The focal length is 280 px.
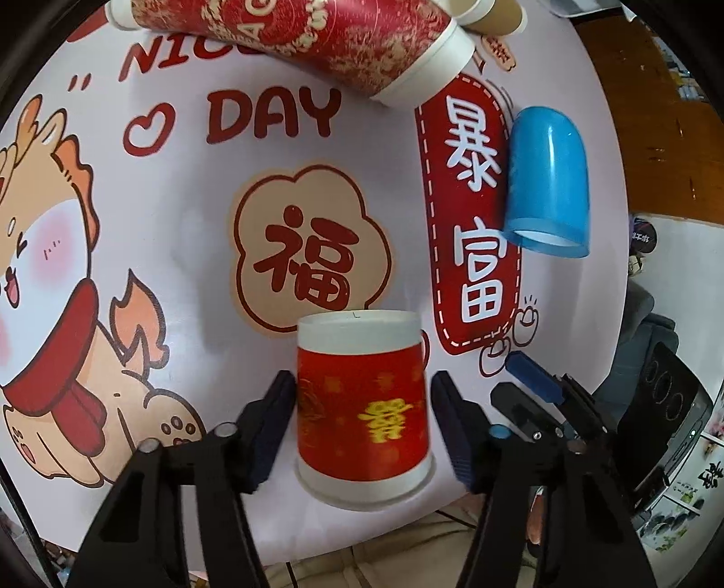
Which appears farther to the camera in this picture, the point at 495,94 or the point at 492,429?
the point at 495,94

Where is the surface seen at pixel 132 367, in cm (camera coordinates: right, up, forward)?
(-11.8, -3.1, 10.6)

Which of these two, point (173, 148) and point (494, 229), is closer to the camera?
point (173, 148)

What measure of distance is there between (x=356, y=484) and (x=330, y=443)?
0.021 metres

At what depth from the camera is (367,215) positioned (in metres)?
0.140

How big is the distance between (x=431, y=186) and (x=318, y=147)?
0.231 ft

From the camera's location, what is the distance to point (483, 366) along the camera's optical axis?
201mm

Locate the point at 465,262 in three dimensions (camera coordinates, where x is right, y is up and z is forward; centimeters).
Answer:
(6.9, 2.9, 17.2)

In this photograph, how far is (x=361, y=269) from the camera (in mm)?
145

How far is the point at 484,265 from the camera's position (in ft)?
0.591

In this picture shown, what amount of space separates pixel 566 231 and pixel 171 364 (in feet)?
0.762

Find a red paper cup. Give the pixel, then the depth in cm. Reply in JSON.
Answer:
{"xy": [362, 403], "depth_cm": 9.5}

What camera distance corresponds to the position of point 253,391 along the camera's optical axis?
0.135 meters

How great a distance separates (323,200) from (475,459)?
0.127 metres

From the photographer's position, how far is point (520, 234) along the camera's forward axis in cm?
18.5

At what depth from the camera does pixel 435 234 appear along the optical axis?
0.522 ft

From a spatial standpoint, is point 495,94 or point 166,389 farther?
point 495,94

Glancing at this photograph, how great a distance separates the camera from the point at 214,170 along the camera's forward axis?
0.347 ft
